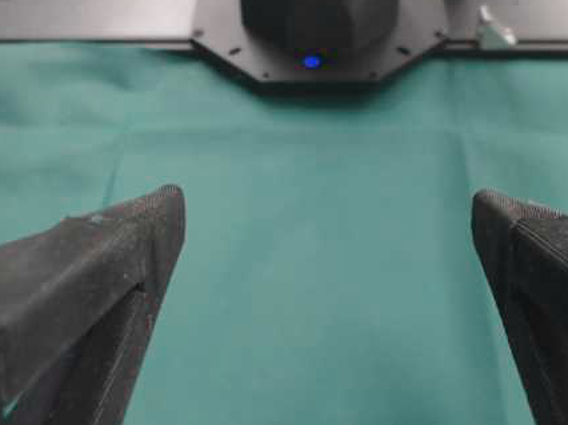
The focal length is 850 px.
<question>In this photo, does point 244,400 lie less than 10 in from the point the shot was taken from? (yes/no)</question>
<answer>no</answer>
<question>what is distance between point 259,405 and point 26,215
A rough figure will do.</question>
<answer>8 in</answer>
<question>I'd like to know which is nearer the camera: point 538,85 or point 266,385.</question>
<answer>point 266,385</answer>
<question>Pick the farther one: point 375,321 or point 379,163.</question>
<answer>point 379,163</answer>
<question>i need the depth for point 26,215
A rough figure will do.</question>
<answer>22 in</answer>
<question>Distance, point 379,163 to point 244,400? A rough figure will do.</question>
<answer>8 in</answer>
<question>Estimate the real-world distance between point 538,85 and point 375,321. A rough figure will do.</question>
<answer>10 in</answer>
